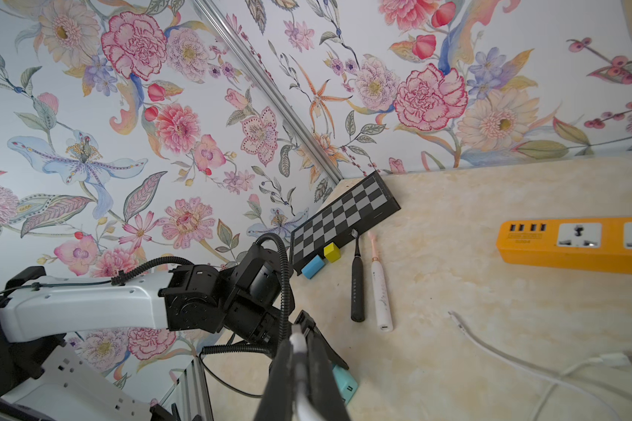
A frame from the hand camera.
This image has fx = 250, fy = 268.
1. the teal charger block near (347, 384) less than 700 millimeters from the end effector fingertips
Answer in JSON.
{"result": true}
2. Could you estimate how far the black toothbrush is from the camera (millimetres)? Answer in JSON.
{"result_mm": 520}
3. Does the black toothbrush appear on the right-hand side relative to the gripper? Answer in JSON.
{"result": true}
